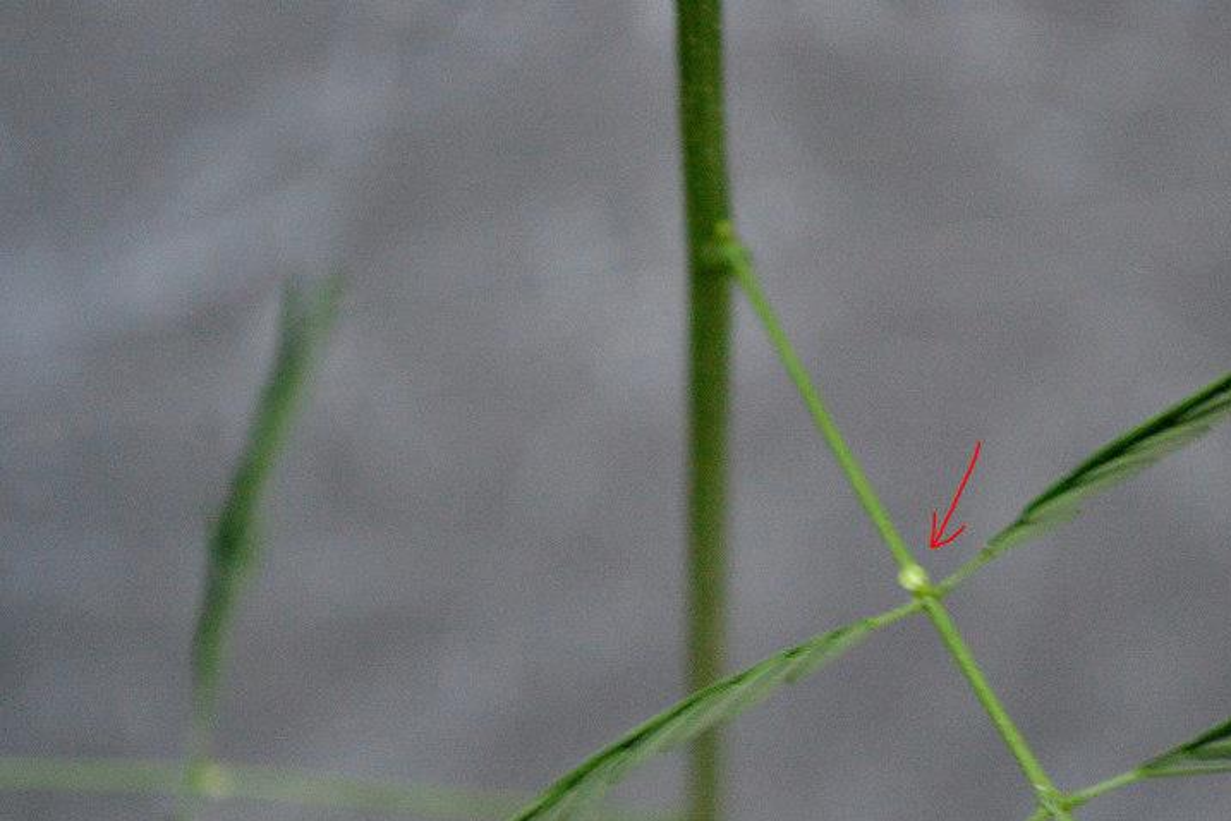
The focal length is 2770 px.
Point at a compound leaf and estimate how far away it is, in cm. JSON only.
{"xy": [612, 772], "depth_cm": 14.7}
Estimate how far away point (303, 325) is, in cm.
18.9
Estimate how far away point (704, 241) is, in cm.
19.0
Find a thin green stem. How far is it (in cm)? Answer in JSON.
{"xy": [811, 394], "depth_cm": 18.1}
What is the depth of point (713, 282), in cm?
19.1
